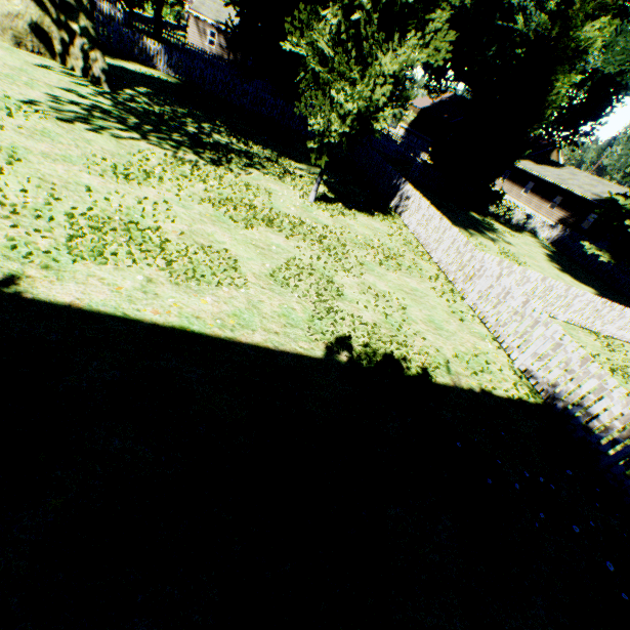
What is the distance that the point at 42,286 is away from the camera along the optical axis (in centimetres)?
423

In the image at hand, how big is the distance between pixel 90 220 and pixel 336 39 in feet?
26.5

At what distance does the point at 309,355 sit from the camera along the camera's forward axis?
5.21 metres

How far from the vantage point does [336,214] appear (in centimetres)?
1139

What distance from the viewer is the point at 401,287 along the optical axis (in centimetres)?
877

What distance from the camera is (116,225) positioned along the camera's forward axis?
232 inches

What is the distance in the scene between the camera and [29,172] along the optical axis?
6112 mm

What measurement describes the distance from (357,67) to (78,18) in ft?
34.5

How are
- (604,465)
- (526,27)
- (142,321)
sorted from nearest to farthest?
(142,321), (604,465), (526,27)

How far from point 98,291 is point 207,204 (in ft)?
14.0

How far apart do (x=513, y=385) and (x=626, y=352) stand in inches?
360

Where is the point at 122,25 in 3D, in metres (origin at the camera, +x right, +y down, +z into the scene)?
(-17.30, -26.05, 29.79)

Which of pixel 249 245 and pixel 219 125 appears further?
pixel 219 125

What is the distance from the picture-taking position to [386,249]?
10.5m

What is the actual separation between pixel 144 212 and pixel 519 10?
41204 mm

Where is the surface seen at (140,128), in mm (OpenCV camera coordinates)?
(-5693, -6097, 10797)

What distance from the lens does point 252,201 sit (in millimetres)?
9332

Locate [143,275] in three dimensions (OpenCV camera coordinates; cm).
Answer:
(-269, -63, 516)

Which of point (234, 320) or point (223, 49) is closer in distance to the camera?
point (234, 320)

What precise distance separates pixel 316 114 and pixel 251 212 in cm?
326

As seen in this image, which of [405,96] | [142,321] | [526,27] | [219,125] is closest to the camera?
[142,321]

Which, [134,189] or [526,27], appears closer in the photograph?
[134,189]

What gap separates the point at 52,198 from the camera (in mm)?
5784
